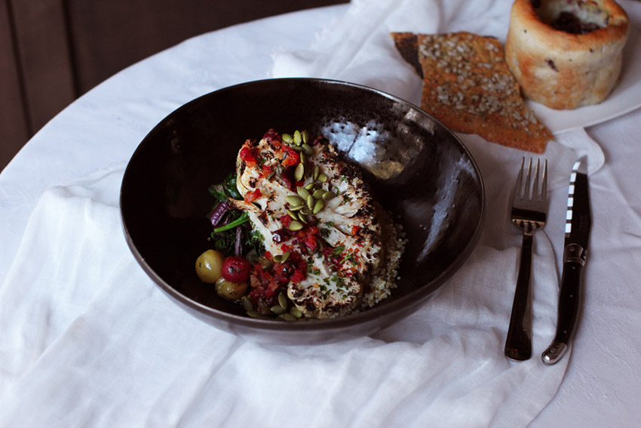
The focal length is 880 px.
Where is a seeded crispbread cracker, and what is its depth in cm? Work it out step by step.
Position in the image: (476, 90)
Endpoints: (397, 33), (544, 151)
Size in the image = √((544 − 397)² + (151 − 33)²) = 189 px
Physical size ≈ 15.4 cm
Depth = focal length × physical size ÷ size in the image = 880 × 15.4 ÷ 189 = 71.7 cm
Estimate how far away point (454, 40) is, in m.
0.77
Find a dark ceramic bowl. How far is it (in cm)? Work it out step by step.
Position in the image: (359, 133)
Endpoints: (121, 193), (483, 190)
Size in the image = √((483 − 121)² + (193 − 190)²) = 362 px
Physical size ≈ 24.8 cm
Depth = focal length × physical size ÷ size in the image = 880 × 24.8 ÷ 362 = 60.3 cm
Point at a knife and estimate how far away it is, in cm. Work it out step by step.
Position in the image: (572, 261)
Endpoints: (556, 362), (586, 155)
Size in the image = √((586 − 556)² + (362 − 155)²) = 209 px
Physical size ≈ 14.0 cm
Depth = focal length × physical size ÷ size in the image = 880 × 14.0 ÷ 209 = 58.9 cm
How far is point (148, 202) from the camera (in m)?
0.57
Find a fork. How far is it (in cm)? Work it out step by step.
Position in the image: (527, 224)
Endpoints: (516, 360), (530, 158)
Size in the image = √((530 − 516)² + (360 − 158)²) = 202 px
Physical size ≈ 13.7 cm
Depth = focal length × physical size ÷ size in the image = 880 × 13.7 ÷ 202 = 59.7 cm
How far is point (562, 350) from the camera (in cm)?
53.7
